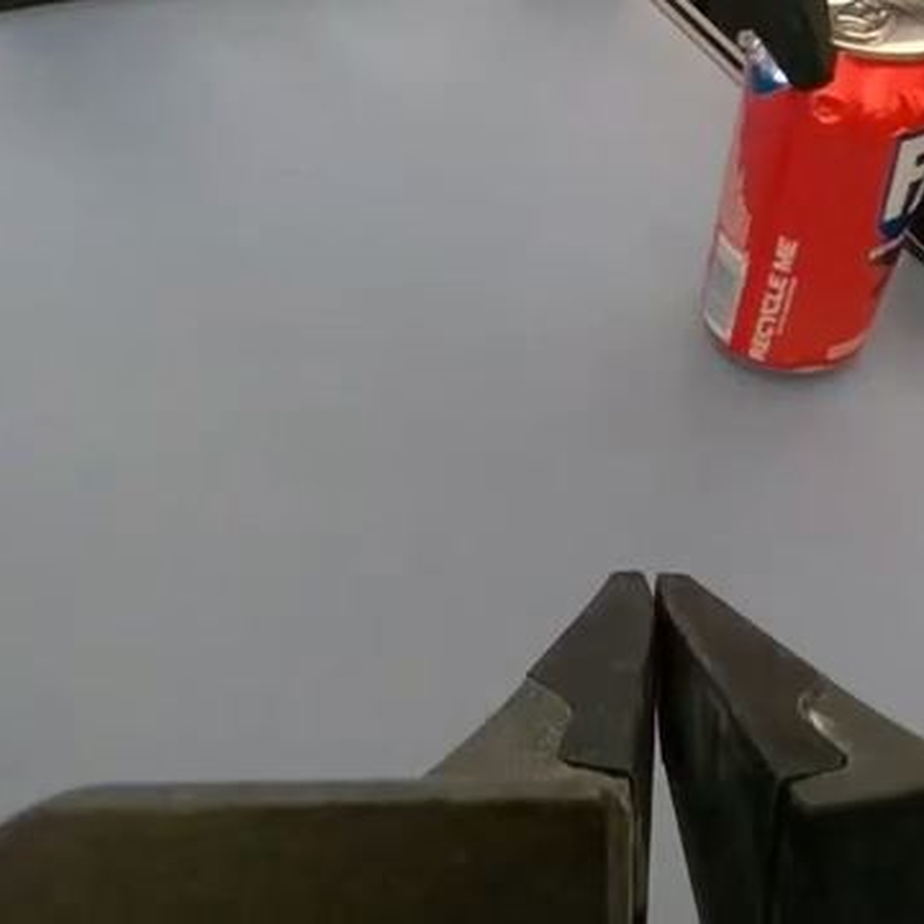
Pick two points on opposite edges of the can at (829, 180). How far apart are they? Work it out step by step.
True size ~ 6.2 cm
Opposite edges: (728, 165), (921, 194)
Size in pixels = sqrt((921 - 728)**2 + (194 - 165)**2) = 195 px
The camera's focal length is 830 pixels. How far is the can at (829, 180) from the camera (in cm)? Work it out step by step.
Depth = focal length * true size / size in pixels = 830 * 6.2 / 195 = 26.4 cm
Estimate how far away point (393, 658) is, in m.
0.25
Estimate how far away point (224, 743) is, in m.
0.23
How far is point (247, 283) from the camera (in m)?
0.36
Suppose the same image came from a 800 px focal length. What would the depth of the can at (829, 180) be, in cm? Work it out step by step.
Depth = focal length * true size / size in pixels = 800 * 6.2 / 195 = 25.4 cm
